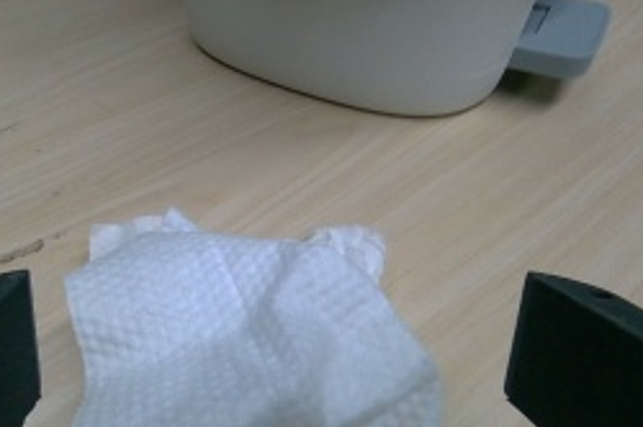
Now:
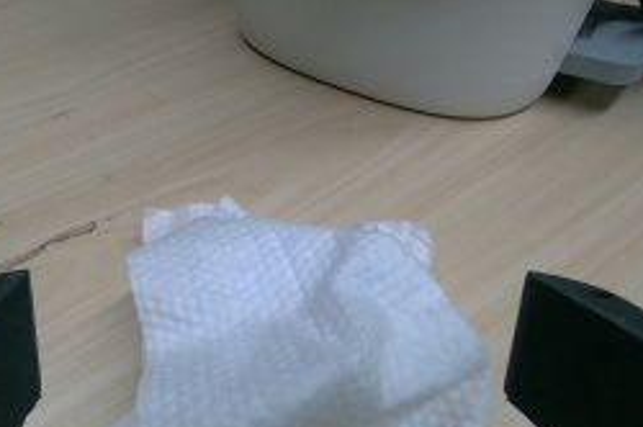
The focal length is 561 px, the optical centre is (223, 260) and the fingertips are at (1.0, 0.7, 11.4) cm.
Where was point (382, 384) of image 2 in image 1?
[324, 406]
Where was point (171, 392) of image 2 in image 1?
[105, 425]
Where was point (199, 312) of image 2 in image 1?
[140, 335]
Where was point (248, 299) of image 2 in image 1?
[190, 320]
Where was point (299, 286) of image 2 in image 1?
[242, 304]
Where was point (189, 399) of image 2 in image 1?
out of view
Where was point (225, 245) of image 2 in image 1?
[167, 263]
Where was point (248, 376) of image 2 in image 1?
[184, 405]
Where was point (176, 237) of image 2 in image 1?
[116, 257]
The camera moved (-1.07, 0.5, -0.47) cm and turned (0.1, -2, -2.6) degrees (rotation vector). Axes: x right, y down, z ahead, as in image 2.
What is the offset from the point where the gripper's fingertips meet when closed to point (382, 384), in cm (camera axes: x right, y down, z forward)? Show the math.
Match in image 1: (324, 406)
Lens distortion: small
Corrected for the turn = (324, 406) rotated by (-0.1, 2, 2.6) degrees = (338, 413)
Shift in x = 338 − 382 = -44 px
Pixels from centre = 338 − 223 = 115 px
Depth = (focal length × move right − pixels from centre × move ahead) / shift = (561 × (-1.07) − 115 × (-0.47)) / (-44) = (-600.27 − (-54.05)) / (-44) = -546.22 / (-44) = 12.4 cm
Right of the camera = (x − centre x) × depth / focal length = (382 − 223) × 12.4 / 561 = 3.5 cm
Down from the camera = (y − centre y) × depth / focal length = (384 − 260) × 12.4 / 561 = 2.7 cm
From the fingertips = (right, down, depth) − fingertips = (3.5, 2.7, 12.4) − (1.0, 0.7, 11.4) = (2.5, 2.0, 1.0) cm
Is that point where the fingertips would close? no
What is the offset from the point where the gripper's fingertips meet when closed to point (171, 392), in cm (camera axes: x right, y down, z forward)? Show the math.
Match in image 1: (105, 425)
Lens distortion: small
Corrected for the turn = (105, 425) rotated by (-0.1, 2, 2.6) degrees = (118, 420)
Shift in x = 118 − 171 = -53 px
Pixels from centre = 118 − 223 = -105 px
Depth = (focal length × move right − pixels from centre × move ahead) / shift = (561 × (-1.07) − (-105) × (-0.47)) / (-53) = (-600.27 − 49.35) / (-53) = -649.62 / (-53) = 12.3 cm
Right of the camera = (x − centre x) × depth / focal length = (171 − 223) × 12.3 / 561 = -1.1 cm
Down from the camera = (y − centre y) × depth / focal length = (392 − 260) × 12.3 / 561 = 2.9 cm
From the fingertips = (right, down, depth) − fingertips = (-1.1, 2.9, 12.3) − (1.0, 0.7, 11.4) = (-2.1, 2.2, 0.9) cm
Is that point where the fingertips would close? no
